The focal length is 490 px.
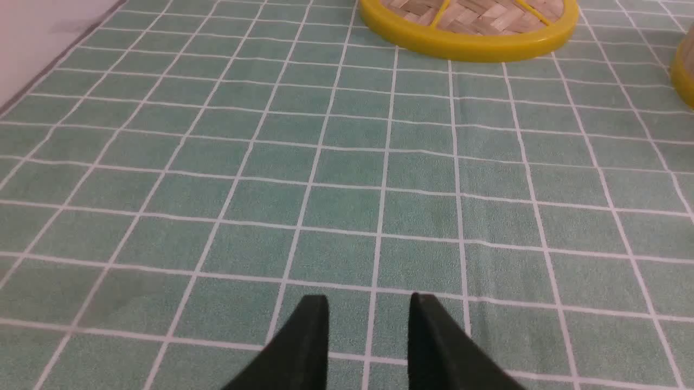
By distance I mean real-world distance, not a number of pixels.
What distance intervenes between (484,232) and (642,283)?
8.7cm

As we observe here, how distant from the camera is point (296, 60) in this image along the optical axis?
17.14 inches

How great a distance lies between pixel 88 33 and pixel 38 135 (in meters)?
0.165

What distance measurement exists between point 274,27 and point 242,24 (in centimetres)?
3.4

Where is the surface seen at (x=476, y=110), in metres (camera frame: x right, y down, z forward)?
(0.100, -0.071, 0.387)

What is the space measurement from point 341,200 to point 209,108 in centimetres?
14.4

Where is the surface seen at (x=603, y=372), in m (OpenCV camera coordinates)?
(0.119, 0.081, 0.230)

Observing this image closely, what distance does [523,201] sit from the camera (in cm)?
31.3

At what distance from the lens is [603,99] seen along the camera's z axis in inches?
15.89

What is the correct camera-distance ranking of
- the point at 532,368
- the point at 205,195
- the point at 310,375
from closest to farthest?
1. the point at 310,375
2. the point at 532,368
3. the point at 205,195

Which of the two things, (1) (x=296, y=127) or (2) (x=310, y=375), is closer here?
(2) (x=310, y=375)

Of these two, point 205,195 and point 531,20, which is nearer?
point 205,195

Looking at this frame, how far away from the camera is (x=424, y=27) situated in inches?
17.50

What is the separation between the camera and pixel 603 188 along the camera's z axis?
32.3cm

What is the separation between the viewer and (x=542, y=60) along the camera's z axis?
0.449 metres

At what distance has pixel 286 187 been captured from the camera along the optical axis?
316 millimetres

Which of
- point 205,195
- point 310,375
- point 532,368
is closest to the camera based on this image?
point 310,375

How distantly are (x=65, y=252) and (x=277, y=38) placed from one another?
280mm

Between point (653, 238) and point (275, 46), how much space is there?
341 mm

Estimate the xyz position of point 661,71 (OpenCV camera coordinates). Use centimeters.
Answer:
(27.9, -11.7, 44.0)

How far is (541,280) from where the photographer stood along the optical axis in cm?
26.8

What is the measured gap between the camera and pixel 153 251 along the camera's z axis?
0.275 m
